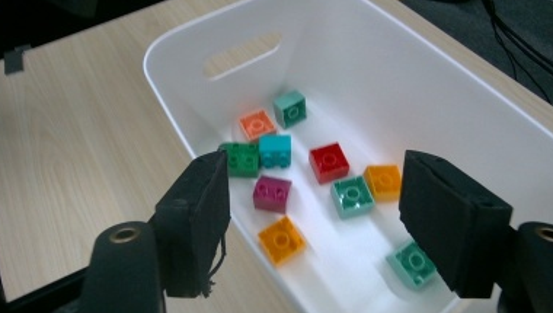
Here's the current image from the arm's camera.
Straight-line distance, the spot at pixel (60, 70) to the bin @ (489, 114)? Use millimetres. 489 millimetres
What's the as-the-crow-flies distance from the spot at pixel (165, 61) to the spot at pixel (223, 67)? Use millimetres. 189 millimetres
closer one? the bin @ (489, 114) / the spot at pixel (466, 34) the bin @ (489, 114)
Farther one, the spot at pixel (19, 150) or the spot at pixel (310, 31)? the spot at pixel (19, 150)
